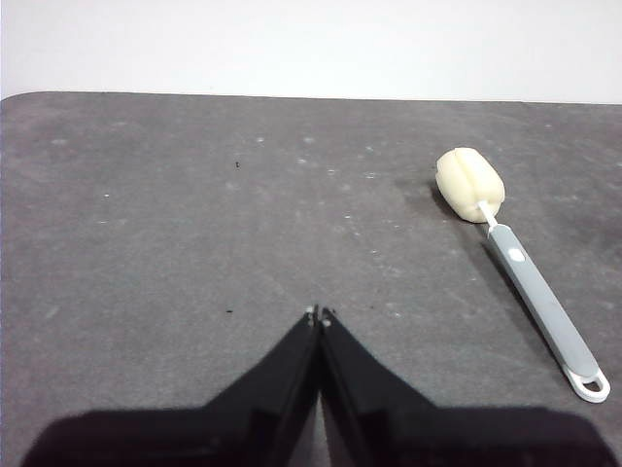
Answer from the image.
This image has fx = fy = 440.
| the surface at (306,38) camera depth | 0.69m. |
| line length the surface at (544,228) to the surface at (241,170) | 0.32m. |
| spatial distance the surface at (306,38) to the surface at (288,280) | 0.49m. |
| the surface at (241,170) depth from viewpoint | 0.49m. |
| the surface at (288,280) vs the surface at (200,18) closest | The surface at (288,280). |
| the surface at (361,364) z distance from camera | 0.09m. |
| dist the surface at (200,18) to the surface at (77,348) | 0.55m. |
